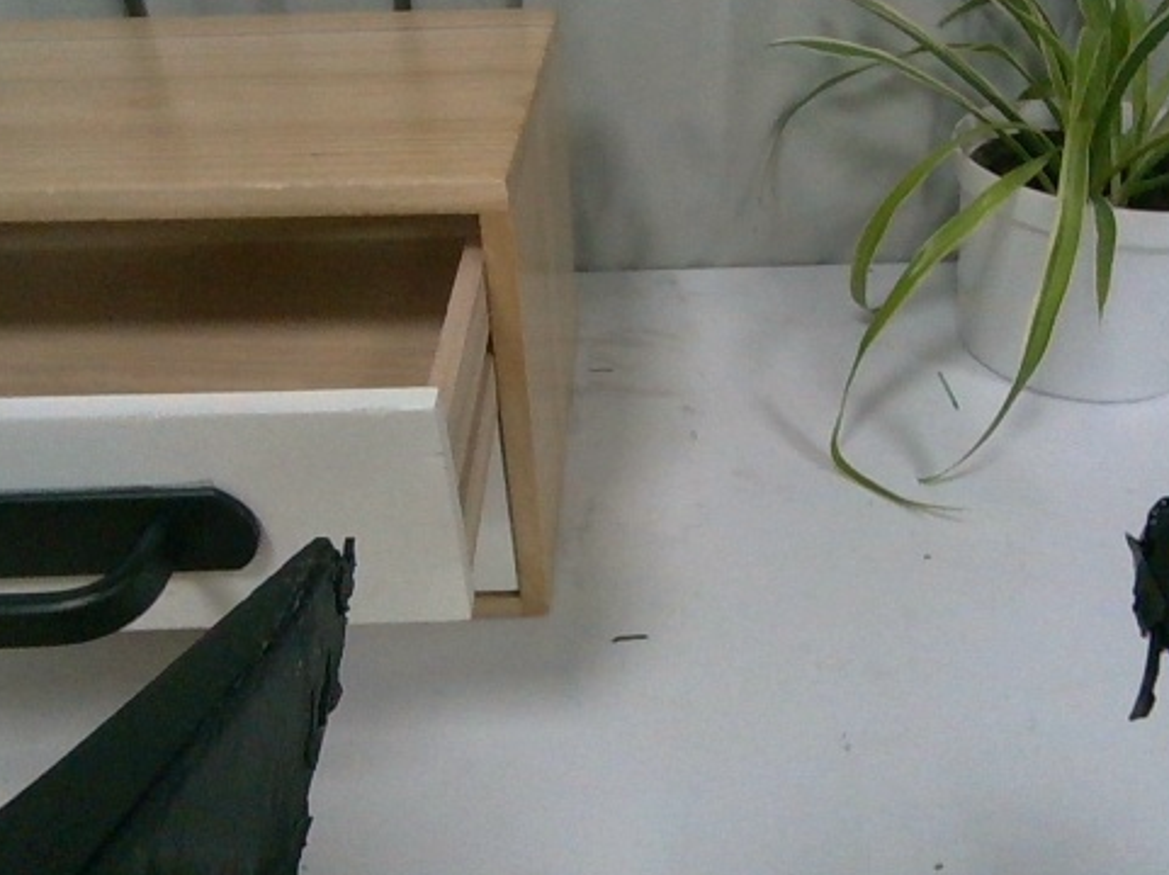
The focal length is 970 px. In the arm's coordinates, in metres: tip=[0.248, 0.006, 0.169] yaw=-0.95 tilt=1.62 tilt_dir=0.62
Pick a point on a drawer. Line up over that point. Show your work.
Drawer: pixel (210, 460)
Spot straight below the gripper: below the image
Gap right in the image ≈ -0.115 m
Gap up in the image ≈ 0.124 m
Image right, in the arm's axes = (cos(yaw), sin(yaw)) = (cos(-0.95), sin(-0.95)) = (0.582, -0.813)
Image up, in the arm's axes = (-sin(yaw), cos(yaw)) = (0.813, 0.582)
Move = gap right × image right + gap up × image up = -0.115 × (0.582, -0.813) + 0.124 × (0.813, 0.582) = (0.034, 0.166) m
New position = tip + move = (0.248, 0.006) + (0.034, 0.166) = (0.282, 0.172) m
Distance to move = √(0.034² + 0.166²) = 0.169 m
Already lined up (within 0.02 m)? 0.169 ≥ 0.02, so no
